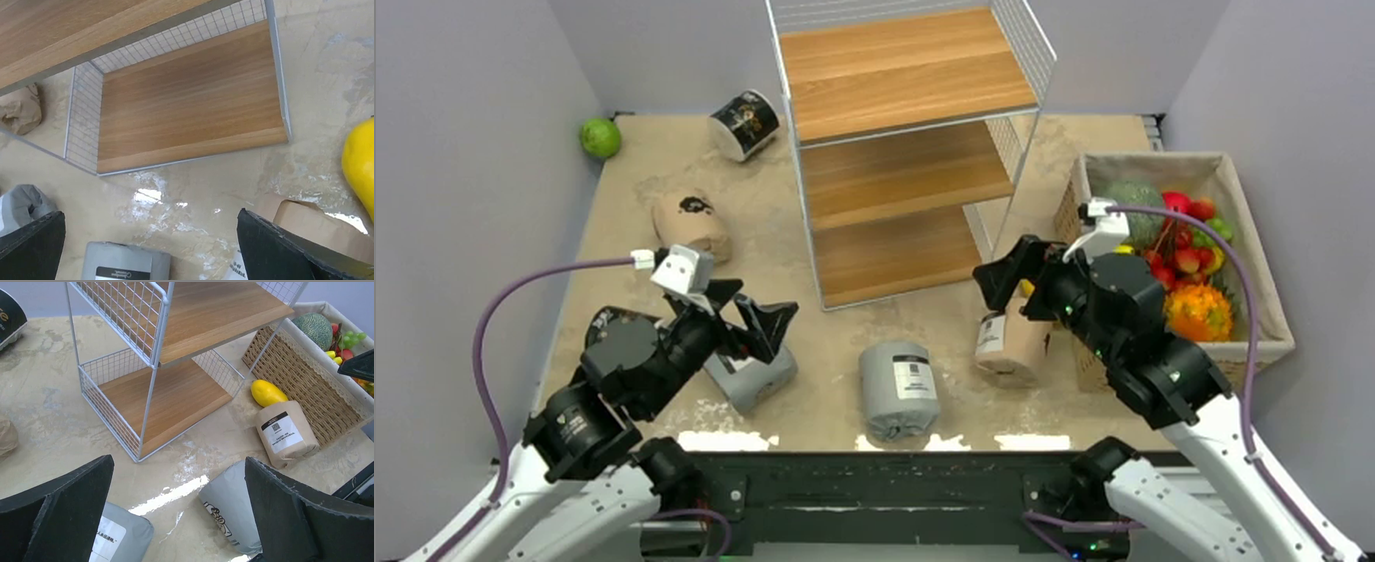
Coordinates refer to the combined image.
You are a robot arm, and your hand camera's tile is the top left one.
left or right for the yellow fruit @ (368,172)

right

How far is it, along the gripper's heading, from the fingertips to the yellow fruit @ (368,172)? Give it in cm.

10.4 centimeters

